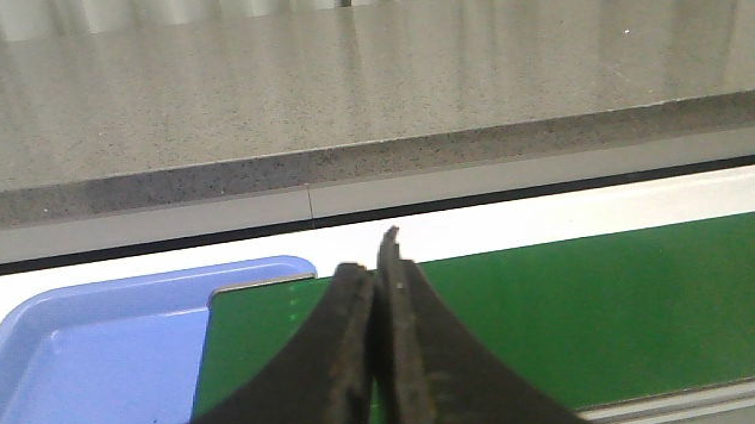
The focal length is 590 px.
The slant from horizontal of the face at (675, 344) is 4°.
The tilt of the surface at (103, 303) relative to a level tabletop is 80°.
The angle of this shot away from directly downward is 57°.
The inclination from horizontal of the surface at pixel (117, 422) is 1°.
